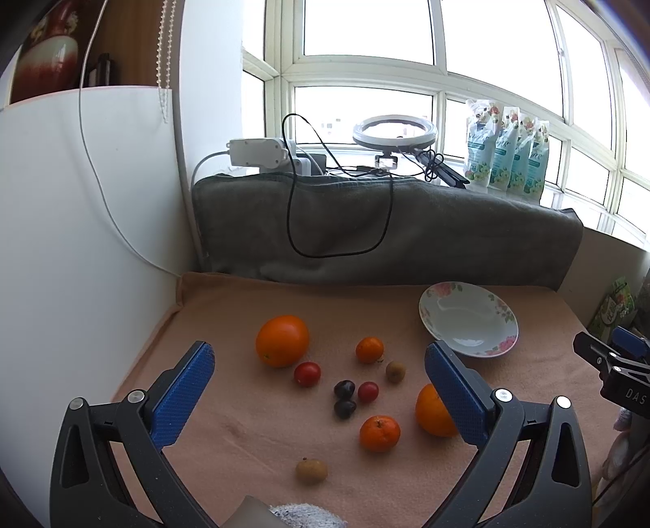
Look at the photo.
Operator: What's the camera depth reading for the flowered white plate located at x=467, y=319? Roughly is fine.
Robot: 364 millimeters.
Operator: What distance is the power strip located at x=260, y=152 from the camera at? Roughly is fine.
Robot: 373 millimeters.
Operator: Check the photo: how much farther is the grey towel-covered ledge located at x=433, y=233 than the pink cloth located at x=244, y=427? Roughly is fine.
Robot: 138 millimeters.
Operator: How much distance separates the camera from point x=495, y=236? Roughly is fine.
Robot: 368 millimeters.
